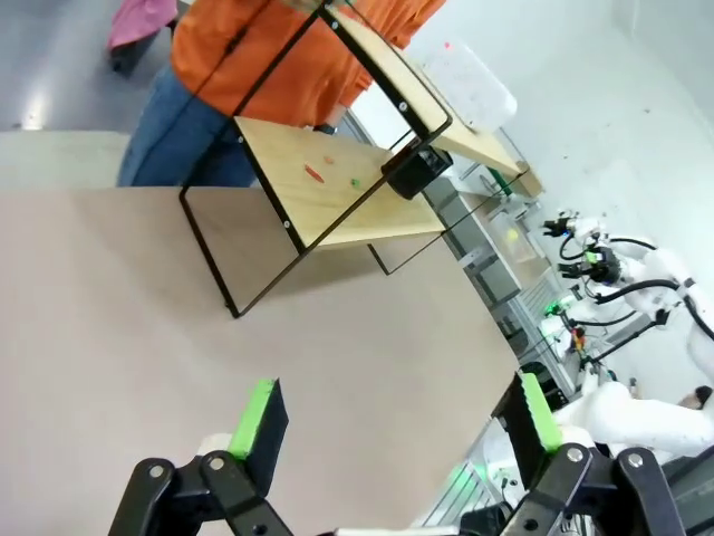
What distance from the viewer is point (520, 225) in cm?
248.6

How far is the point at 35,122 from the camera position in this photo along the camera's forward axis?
1.239m

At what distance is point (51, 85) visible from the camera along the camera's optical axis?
4.441ft

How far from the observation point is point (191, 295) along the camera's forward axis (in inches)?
19.16

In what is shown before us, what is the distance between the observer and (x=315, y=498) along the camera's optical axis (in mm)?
442

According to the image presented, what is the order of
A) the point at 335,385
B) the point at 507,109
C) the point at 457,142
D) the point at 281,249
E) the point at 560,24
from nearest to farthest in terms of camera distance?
the point at 457,142 → the point at 507,109 → the point at 335,385 → the point at 281,249 → the point at 560,24

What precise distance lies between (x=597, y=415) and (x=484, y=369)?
295 millimetres

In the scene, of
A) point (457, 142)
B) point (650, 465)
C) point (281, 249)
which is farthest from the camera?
point (281, 249)

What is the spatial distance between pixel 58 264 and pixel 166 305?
14.3 centimetres

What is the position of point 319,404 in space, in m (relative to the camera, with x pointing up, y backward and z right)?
(-0.179, -0.535, -0.051)

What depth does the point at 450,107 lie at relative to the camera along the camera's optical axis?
1.598 feet

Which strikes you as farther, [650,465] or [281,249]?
[281,249]

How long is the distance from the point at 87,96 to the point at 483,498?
2.231 metres

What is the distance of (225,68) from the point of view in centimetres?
66.5

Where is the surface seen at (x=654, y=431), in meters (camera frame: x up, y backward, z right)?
(-0.344, -0.667, 0.649)

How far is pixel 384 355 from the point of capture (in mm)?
689

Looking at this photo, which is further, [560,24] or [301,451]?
[560,24]

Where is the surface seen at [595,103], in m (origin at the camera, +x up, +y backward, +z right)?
(1.469, -2.856, 2.051)

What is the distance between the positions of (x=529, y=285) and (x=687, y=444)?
147.0 cm

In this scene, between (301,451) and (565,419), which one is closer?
(301,451)

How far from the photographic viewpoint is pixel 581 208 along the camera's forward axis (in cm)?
316.8

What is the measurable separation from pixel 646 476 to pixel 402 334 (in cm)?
68.8

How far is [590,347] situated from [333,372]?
8.243ft
